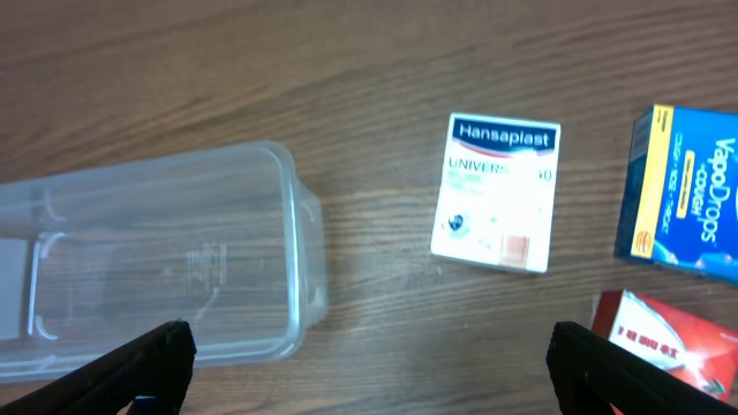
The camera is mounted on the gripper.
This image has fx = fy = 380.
Would you need to slide right to line up with the blue-and-yellow lozenge box at x=677, y=229? Yes
how far is the white Hansaplast box at x=501, y=156 in front of gripper along the direction its pointing 192 millimeters
How far should the hand move laterally to line up with the white Hansaplast box at x=501, y=156? Right by 98 millimeters
Along the approach vector, what's the offset from the TCP to the blue-and-yellow lozenge box at x=677, y=229? 149 millimeters
